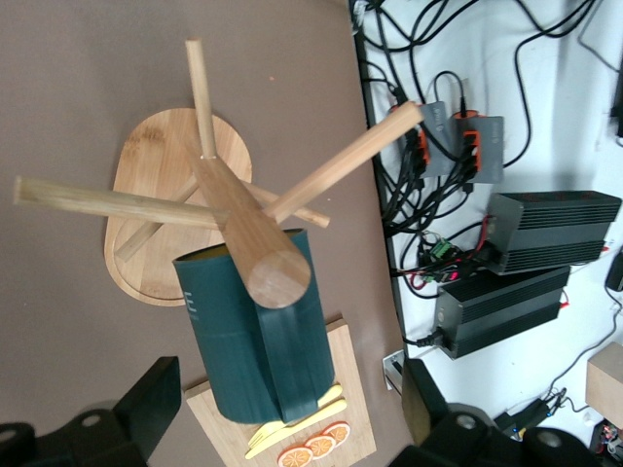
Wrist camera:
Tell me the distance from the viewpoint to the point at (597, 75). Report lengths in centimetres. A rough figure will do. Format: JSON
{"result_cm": 58}
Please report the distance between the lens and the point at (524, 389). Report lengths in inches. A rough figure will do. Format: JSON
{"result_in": 35}
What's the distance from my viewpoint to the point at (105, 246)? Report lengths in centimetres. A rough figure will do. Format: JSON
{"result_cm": 38}
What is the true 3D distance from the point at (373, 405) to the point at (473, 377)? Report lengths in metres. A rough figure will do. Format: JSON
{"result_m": 0.25}
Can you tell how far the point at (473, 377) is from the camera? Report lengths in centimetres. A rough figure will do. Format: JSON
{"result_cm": 78}
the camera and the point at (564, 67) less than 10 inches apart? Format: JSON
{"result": false}
